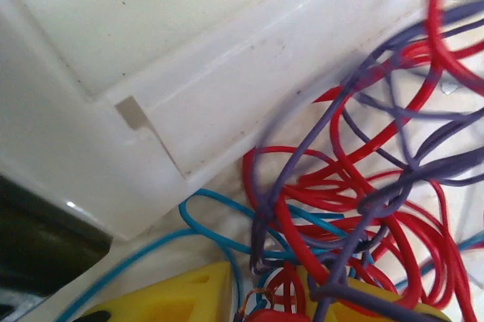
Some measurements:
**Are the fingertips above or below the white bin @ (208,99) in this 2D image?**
below

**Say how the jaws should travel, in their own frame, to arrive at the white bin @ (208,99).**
9 millimeters to the left / 58 millimeters up / 19 millimeters back

